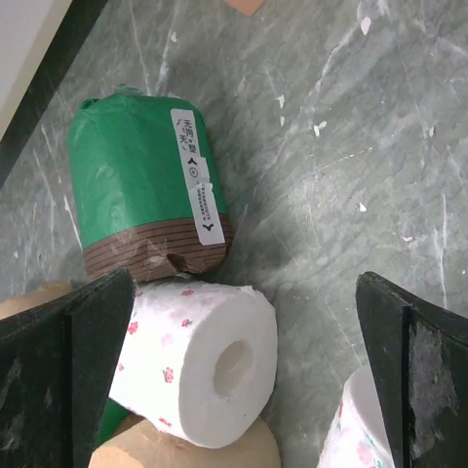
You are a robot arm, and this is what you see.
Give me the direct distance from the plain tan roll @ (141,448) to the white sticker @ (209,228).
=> 15.7 centimetres
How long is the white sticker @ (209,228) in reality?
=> 10.7 centimetres
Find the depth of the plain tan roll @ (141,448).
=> 26.0 centimetres
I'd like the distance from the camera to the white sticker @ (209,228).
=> 27.5 centimetres
